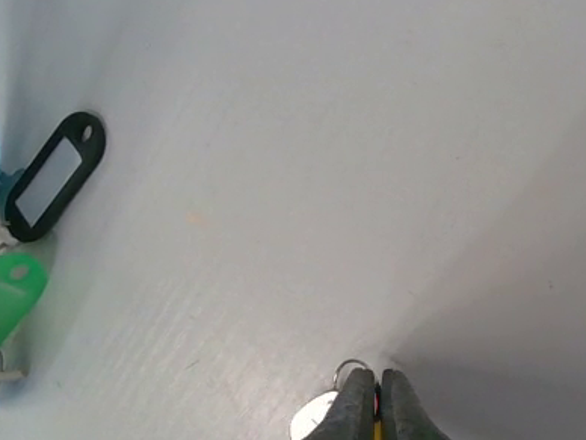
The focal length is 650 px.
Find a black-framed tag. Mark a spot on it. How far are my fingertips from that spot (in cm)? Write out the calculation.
Where the fingertips would meet: at (376, 382), depth ≈ 14.9 cm
Black-framed tag: at (70, 156), depth ≈ 20.9 cm
Ahead = object depth − fingertip depth = 20.9 − 14.9 = 6.0 cm
Right of the fingertips ≈ -10.0 cm
Down from the fingertips ≈ -6.6 cm
Distance = √(ahead² + right² + down²) = √(6.0² + (-10.0)² + (-6.6)²) = 13.4 cm
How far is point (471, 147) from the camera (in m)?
0.15
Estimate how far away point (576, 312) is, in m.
0.14
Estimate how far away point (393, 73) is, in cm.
16.0
